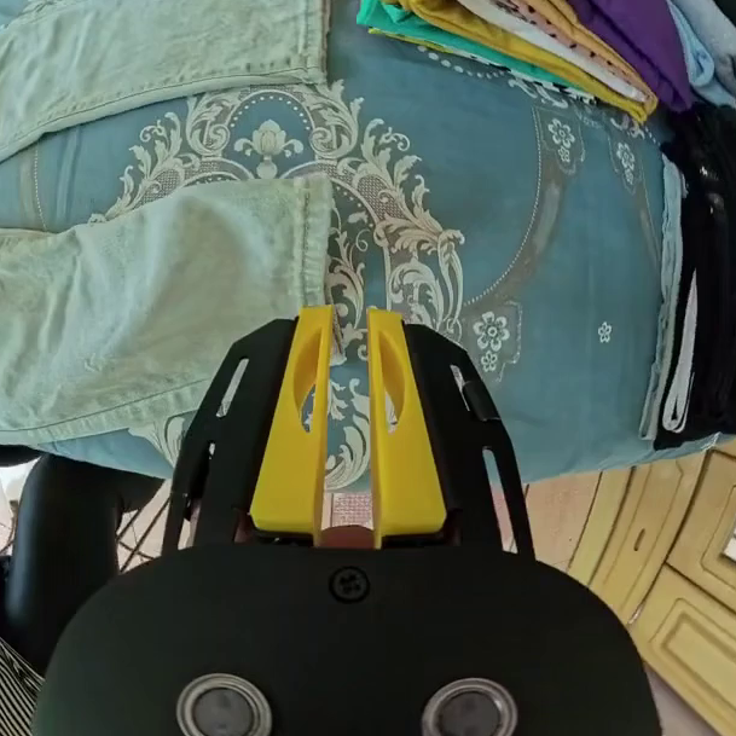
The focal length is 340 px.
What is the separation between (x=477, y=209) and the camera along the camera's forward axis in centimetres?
27.2

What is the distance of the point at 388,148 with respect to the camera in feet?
0.821

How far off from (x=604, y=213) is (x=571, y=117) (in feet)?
0.373

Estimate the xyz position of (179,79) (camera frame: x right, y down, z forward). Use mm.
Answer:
(-169, -254, 200)

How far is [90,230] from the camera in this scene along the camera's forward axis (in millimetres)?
208

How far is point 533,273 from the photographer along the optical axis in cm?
29.0

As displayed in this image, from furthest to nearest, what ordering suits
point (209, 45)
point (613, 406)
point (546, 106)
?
point (613, 406), point (546, 106), point (209, 45)

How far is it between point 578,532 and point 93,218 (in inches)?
61.46

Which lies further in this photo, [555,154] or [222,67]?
[555,154]

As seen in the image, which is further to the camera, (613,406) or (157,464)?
(613,406)

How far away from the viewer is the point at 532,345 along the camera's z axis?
0.301m

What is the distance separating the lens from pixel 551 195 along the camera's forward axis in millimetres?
280

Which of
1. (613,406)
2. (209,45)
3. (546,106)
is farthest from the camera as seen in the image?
(613,406)

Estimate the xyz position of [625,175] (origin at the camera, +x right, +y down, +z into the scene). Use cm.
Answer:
(31.1, -21.4, 28.9)

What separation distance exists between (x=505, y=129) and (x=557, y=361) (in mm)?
235

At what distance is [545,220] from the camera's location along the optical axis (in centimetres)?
28.3

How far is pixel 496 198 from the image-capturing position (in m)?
0.272

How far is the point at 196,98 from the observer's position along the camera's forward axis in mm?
214

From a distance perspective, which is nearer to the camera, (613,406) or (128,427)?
(128,427)

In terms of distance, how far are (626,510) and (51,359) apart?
1.409 m

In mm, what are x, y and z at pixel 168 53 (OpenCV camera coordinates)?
(-191, -294, 194)

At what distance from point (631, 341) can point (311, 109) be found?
41.6 centimetres

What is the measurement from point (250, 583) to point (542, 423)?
0.332 metres
